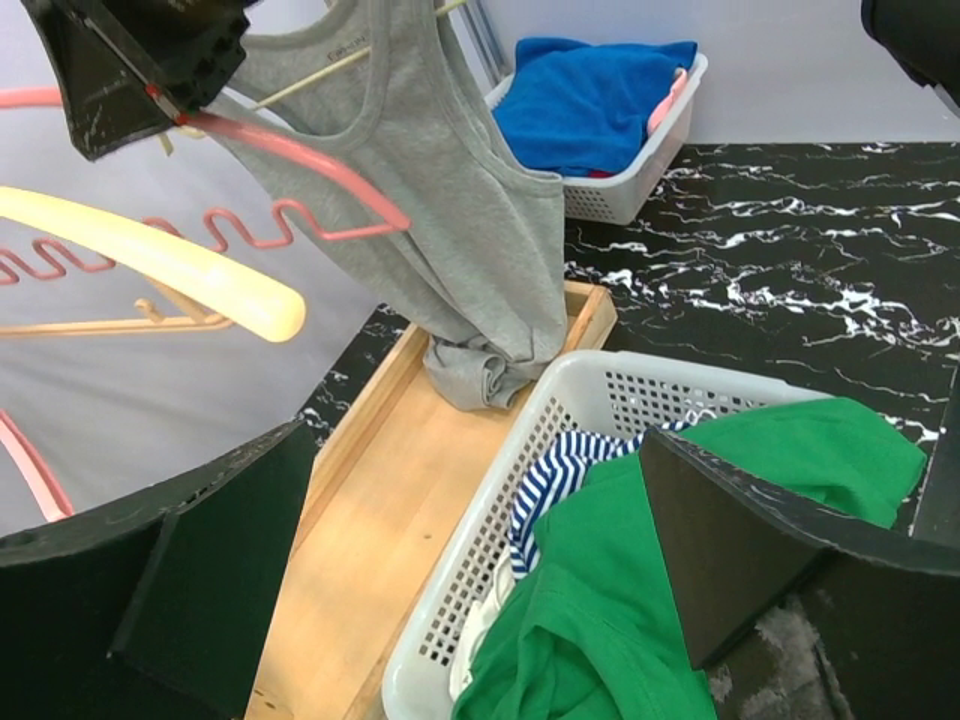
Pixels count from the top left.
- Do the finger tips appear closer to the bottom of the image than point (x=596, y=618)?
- Nope.
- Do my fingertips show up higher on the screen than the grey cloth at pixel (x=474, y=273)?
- Nope.
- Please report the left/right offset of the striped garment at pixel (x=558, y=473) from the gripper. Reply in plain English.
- Just about 0.062 metres right.
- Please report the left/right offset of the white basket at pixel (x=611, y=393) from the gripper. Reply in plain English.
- Just about 0.122 metres right.
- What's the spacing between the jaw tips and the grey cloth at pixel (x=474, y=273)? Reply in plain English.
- My estimate: 0.446 metres.
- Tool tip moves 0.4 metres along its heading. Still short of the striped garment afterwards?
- nope
